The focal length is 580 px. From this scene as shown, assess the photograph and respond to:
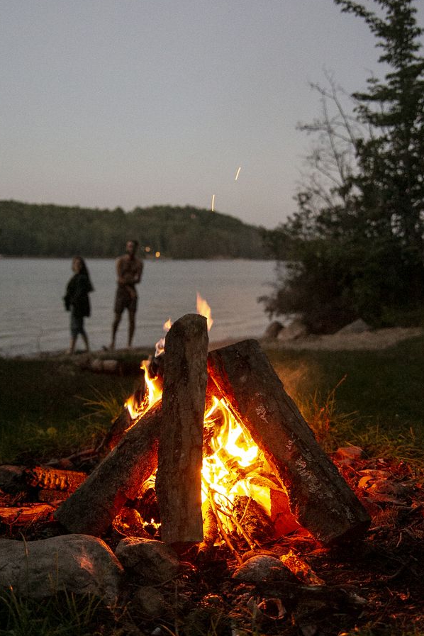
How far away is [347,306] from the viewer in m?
17.5

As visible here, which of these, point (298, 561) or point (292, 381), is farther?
point (292, 381)

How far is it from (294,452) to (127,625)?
1313 millimetres

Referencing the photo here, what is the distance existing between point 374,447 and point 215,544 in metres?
2.03

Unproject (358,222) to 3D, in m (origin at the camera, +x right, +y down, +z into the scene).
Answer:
(4.33, -2.83, 17.33)

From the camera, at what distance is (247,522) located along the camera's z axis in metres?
3.59

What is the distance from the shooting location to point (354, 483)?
415 centimetres

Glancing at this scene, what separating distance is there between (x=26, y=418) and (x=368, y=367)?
4584 mm

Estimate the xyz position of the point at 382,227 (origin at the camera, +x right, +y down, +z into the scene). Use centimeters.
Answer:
(490, -259, 1686)

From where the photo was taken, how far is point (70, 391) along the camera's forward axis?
7633 mm

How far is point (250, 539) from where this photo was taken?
3.47 meters

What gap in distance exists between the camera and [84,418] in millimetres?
6242

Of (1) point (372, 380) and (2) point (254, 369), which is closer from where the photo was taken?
(2) point (254, 369)

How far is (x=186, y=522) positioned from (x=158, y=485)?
0.94ft

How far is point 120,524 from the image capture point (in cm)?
360

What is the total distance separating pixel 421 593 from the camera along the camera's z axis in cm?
288

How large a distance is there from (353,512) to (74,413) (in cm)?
431

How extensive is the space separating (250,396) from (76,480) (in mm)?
1527

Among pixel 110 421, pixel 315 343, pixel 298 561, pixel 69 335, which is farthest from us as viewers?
pixel 69 335

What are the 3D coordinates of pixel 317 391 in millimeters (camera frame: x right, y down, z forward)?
(1013, 704, 5644)

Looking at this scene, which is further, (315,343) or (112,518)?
(315,343)

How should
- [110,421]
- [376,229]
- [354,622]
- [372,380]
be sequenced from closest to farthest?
[354,622] → [110,421] → [372,380] → [376,229]

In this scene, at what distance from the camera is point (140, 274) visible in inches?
529
